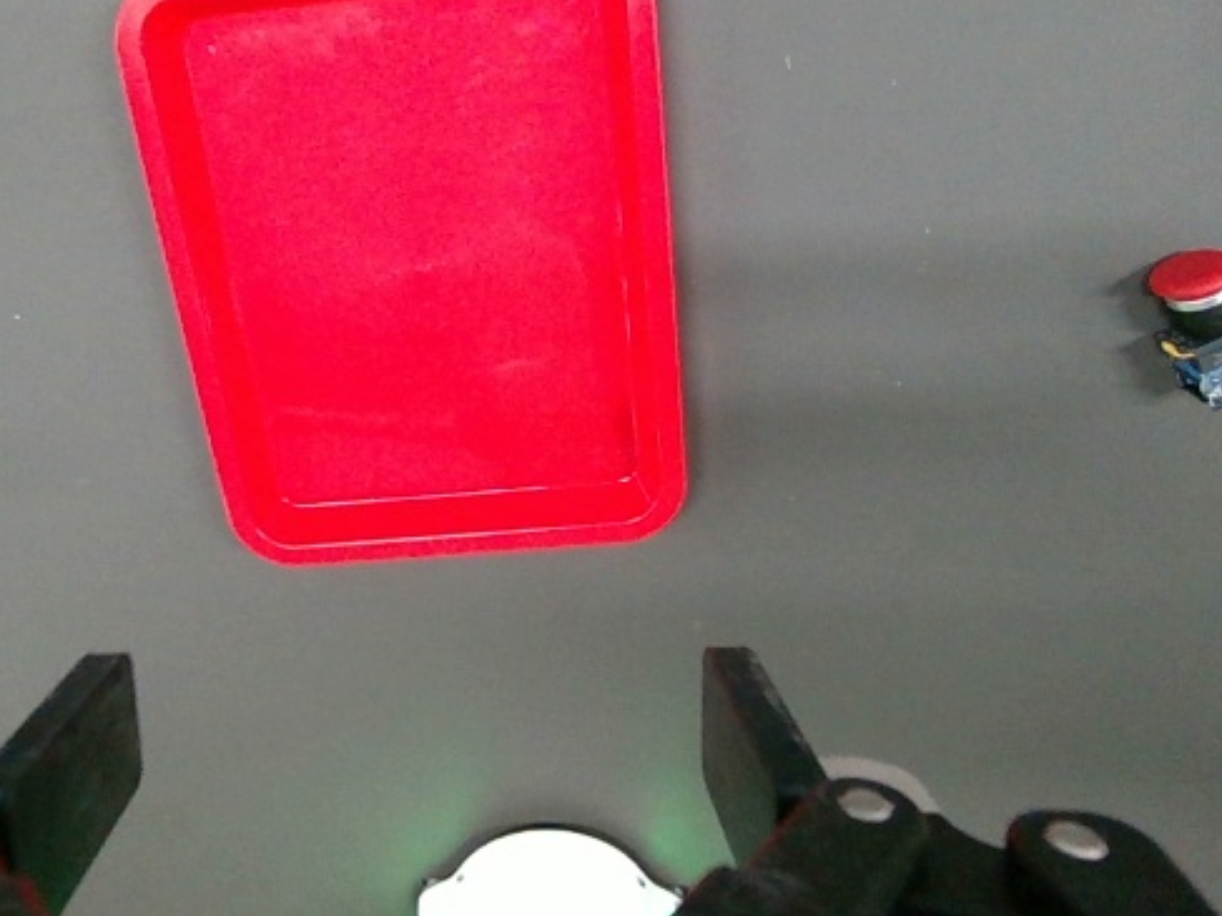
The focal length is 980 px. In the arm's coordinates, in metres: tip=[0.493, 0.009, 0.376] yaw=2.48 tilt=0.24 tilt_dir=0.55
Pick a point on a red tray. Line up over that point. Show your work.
Red tray: at (402, 136)
Going straight down, the gripper lands at: (525, 245)
Gap right in the picture ≈ -0.064 m
Gap up in the picture ≈ 0.059 m
Picture right, in the arm's axes = (cos(yaw), sin(yaw)) = (cos(2.48), sin(2.48)) = (-0.789, 0.614)
Picture up, in the arm's axes = (-sin(yaw), cos(yaw)) = (-0.614, -0.789)
Move = gap right · picture right + gap up · picture up = -0.064 · (-0.789, 0.614) + 0.059 · (-0.614, -0.789) = (0.014, -0.086) m
Target = tip + move = (0.493, 0.009) + (0.014, -0.086) = (0.507, -0.077) m
Length of the move = √(0.014² + (-0.086)²) = 0.087 m
Lined up already (within 0.02 m)? 0.087 ≥ 0.02, so no
